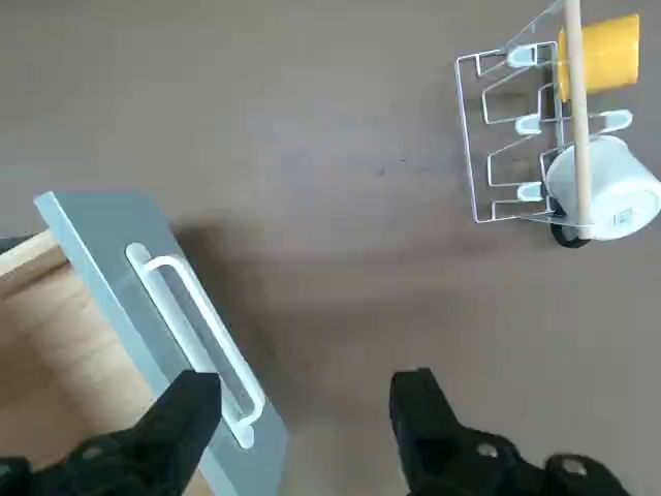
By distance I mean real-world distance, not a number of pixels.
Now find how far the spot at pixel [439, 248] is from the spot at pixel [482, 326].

5 inches

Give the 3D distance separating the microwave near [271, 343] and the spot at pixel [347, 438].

no microwave visible

